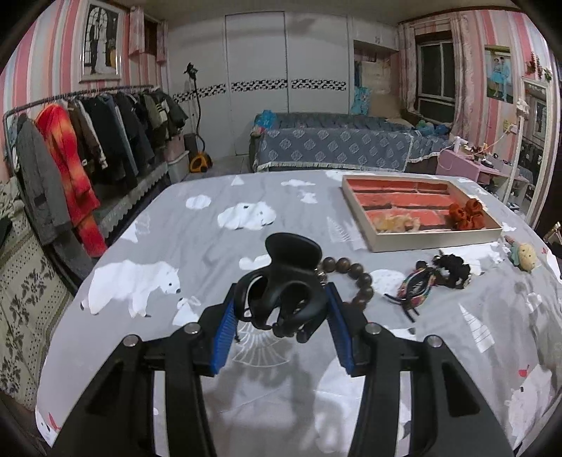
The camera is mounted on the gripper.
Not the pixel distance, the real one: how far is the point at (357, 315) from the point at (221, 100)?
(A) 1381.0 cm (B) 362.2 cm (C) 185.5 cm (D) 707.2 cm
B

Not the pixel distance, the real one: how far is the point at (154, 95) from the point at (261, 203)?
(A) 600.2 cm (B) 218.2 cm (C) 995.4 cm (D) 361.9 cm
B

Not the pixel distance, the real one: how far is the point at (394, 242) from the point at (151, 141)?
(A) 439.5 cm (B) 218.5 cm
B

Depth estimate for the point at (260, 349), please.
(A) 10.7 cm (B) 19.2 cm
B

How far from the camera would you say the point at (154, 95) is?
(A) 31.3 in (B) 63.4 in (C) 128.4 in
B

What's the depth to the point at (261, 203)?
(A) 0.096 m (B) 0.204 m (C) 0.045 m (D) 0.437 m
D

